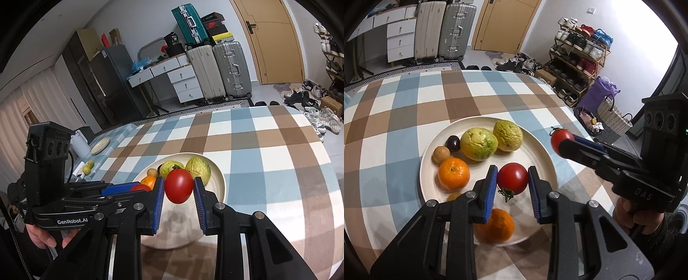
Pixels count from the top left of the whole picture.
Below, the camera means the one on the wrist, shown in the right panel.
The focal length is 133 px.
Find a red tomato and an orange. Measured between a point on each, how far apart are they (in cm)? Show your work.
Red tomato: pixel (513, 178), depth ~ 10.8 cm
Orange: pixel (453, 173), depth ~ 15.9 cm
Gap across the image ~ 8.0 cm
Depth gap = 15.9 - 10.8 = 5.1 cm
Distance = sqrt(gap across the image**2 + depth gap**2) = sqrt(8.0**2 + 5.1**2) = 9.5 cm
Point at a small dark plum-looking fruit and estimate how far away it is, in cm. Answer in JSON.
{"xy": [453, 143], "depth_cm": 19.8}
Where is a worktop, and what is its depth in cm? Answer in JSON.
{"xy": [408, 120], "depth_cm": 21.9}
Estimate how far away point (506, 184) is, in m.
0.11
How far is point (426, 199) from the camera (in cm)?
13.0
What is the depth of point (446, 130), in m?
0.21
